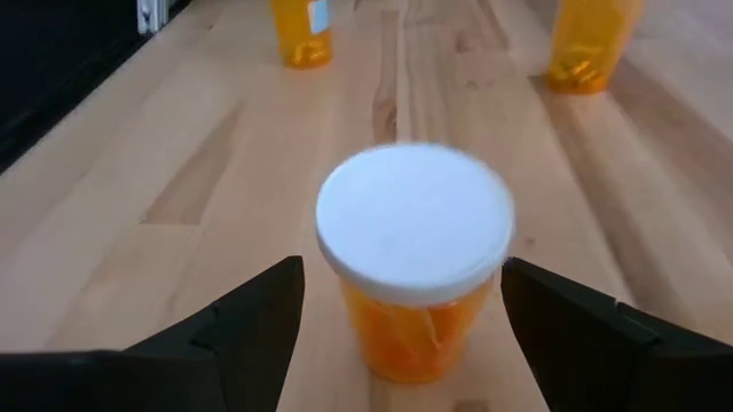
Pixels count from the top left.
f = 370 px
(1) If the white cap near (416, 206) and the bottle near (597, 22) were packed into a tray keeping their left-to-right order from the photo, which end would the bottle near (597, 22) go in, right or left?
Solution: Right
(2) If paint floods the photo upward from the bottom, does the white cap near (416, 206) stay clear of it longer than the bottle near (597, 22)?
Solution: No
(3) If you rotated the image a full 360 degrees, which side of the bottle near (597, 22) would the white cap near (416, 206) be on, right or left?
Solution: Left
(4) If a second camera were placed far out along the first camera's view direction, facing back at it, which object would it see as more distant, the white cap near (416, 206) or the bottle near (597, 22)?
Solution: The white cap
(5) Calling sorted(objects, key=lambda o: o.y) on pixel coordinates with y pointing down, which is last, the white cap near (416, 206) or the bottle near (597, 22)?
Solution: The white cap
